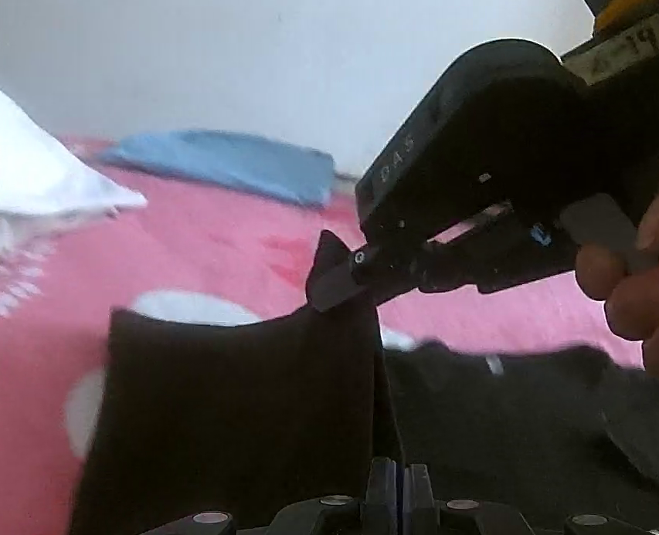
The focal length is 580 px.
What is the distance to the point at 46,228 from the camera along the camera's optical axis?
0.43 meters

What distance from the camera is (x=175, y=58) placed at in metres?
1.49

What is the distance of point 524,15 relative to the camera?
4.861 feet

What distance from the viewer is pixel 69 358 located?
0.936 ft

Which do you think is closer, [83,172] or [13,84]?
[83,172]

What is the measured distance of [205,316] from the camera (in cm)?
36.0

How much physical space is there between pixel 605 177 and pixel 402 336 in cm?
24.2

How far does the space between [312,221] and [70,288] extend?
307 mm

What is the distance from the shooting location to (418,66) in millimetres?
1533

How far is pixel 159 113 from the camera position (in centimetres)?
154.2

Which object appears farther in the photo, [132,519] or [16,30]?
[16,30]

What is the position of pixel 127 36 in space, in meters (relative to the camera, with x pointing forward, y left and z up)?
(1.458, 0.578, 0.655)

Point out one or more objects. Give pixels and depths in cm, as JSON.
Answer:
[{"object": "black garment", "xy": [237, 421], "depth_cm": 25.0}]

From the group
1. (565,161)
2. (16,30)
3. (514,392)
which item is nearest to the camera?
(565,161)

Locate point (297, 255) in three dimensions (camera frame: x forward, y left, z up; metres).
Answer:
(0.505, 0.029, 0.011)

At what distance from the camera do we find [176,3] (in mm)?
1437

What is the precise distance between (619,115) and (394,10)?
1484 millimetres

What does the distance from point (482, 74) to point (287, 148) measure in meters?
0.71
